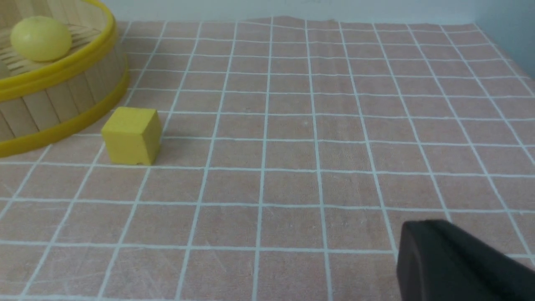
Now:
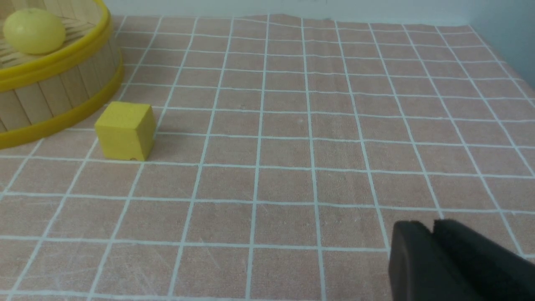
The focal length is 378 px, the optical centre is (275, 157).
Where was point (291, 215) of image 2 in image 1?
[297, 217]
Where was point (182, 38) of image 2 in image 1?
[186, 43]
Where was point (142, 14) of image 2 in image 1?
[147, 20]
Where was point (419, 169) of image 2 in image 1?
[426, 169]
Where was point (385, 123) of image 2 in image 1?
[391, 124]
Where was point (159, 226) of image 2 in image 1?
[165, 230]
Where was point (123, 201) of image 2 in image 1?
[130, 206]
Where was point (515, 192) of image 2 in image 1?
[523, 191]
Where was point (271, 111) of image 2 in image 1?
[276, 114]
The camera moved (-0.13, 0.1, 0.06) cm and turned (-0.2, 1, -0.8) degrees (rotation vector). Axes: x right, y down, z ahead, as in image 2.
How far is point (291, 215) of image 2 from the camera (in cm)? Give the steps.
Match in image 1: (297, 217)
Lens distortion: small
With the camera's turn undone = (297, 217) rotated by (0.2, -1, 0.8) degrees = (290, 216)
Shift in x = 290 - 291 = -1 px, too small to triangulate
Depth by eye ≈ 28.7 cm
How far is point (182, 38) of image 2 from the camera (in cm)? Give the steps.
Match in image 1: (186, 43)
Lens distortion: small
With the camera's turn undone = (186, 43) rotated by (0.2, -1, 0.8) degrees = (181, 40)
Shift in y = 40 - 38 = 2 px, too small to triangulate
Depth by eye ≈ 49.9 cm
